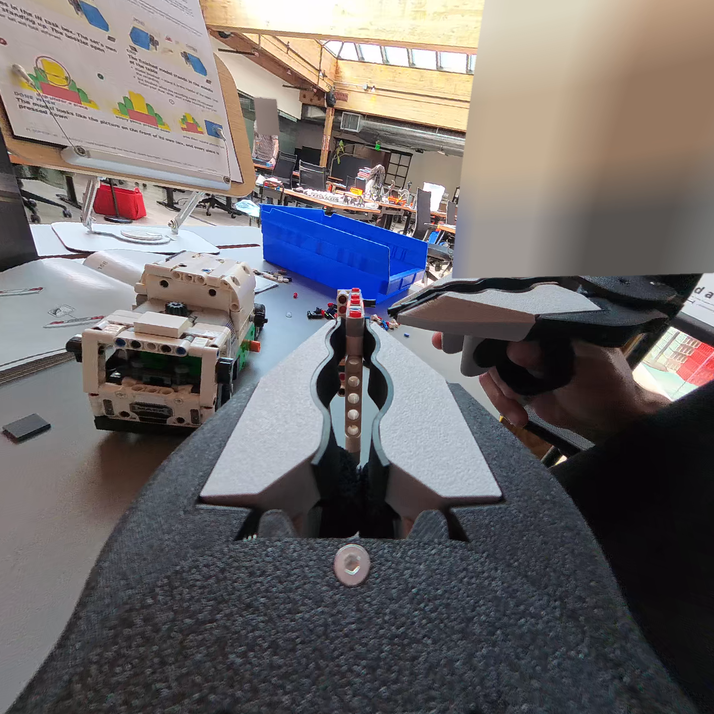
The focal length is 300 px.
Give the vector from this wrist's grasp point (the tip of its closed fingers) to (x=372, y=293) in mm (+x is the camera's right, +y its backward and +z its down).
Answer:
(27, -369, -95)

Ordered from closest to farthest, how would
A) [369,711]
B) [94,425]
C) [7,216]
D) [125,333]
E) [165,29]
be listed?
[369,711] → [125,333] → [94,425] → [7,216] → [165,29]

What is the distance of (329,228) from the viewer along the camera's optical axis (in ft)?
1.668

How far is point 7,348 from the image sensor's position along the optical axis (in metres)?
0.236

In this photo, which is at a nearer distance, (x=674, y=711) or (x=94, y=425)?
(x=674, y=711)

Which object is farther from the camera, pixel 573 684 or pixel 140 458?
pixel 140 458

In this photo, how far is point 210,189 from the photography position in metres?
0.501

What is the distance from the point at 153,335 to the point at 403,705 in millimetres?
198

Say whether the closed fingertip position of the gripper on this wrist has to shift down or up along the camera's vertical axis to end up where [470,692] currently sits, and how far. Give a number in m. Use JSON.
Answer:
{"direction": "down", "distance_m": 0.057}

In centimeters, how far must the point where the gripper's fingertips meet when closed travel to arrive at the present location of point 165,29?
64.3

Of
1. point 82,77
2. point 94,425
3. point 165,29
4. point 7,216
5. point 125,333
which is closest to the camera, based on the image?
point 125,333

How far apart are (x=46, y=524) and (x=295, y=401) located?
164 millimetres

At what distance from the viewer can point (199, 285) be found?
0.214 meters

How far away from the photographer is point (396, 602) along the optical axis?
0.045 m

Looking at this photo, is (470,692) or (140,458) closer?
(470,692)

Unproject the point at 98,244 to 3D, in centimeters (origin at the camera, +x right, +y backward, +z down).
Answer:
(-40.7, -47.3, -17.8)

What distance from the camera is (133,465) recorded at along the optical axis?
0.603 feet

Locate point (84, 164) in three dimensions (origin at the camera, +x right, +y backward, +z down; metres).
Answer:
(-0.346, -0.381, -0.244)

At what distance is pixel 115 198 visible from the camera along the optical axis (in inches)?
125.43

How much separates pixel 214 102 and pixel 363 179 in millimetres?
5001

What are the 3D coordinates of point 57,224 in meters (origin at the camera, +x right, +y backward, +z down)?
(-0.507, -0.507, -0.225)

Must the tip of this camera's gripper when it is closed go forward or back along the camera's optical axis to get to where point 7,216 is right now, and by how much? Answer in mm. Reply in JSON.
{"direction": "forward", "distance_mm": 167}

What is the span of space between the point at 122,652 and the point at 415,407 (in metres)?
0.072

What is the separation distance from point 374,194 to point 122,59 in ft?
14.226

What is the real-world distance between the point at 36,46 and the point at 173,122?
0.477 feet

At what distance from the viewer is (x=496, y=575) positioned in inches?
1.91

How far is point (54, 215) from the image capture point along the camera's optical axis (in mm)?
2847
